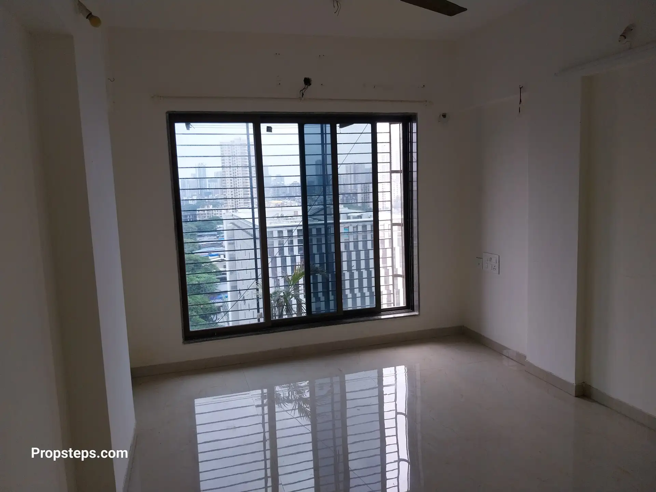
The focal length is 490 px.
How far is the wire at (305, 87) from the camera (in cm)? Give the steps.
Endpoints: (308, 77), (301, 99)
True span ≈ 19.0 cm
Span in the image = √((308 - 301)² + (99 - 77)²) = 23 px
Distance = focal length · true span / span in the image = 490 · 19.0 / 23 = 404.8 cm
